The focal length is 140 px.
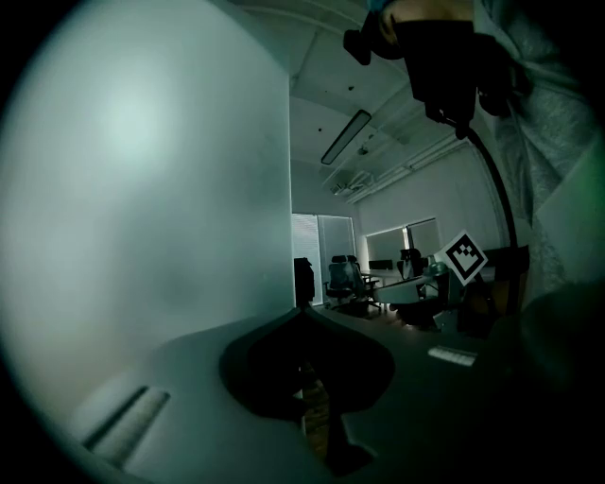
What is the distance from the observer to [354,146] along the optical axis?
287.4 centimetres

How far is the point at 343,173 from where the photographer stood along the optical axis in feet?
13.079

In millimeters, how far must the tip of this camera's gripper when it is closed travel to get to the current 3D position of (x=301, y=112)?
3031

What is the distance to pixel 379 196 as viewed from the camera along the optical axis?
355.5 centimetres

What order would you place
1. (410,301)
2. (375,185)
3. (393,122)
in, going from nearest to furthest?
1. (410,301)
2. (393,122)
3. (375,185)

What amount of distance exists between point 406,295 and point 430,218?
11.539 ft

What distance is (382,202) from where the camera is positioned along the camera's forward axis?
11.474 feet

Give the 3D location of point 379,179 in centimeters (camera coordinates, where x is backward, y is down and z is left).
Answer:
(-317.8, -147.3, -194.5)

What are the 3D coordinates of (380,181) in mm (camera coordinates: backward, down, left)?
(-3172, -1396, -1961)

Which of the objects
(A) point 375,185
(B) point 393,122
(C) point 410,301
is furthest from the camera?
(A) point 375,185

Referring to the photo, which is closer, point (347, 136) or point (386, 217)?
point (347, 136)

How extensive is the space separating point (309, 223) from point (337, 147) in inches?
74.64

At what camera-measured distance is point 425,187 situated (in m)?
2.464

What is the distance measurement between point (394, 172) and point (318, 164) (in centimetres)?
201.7

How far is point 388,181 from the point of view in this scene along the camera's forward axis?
306.5 cm

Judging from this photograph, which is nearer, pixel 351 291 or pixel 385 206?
pixel 351 291

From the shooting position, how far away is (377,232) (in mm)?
3682

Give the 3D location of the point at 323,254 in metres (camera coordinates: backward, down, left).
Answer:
(-3.611, 0.441, -0.558)

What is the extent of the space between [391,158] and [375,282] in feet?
9.586

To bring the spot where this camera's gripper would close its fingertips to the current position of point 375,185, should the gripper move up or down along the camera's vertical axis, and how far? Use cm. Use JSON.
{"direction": "up", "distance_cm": 140.1}

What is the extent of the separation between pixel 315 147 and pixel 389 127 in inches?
66.52

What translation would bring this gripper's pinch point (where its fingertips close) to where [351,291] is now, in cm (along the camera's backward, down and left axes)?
(-270.7, 109.1, -103.0)

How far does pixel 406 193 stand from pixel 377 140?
4.610ft

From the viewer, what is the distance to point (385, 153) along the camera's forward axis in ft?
9.470

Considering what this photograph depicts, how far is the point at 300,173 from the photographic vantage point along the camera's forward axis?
11.961 ft

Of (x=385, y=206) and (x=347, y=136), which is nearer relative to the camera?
(x=347, y=136)
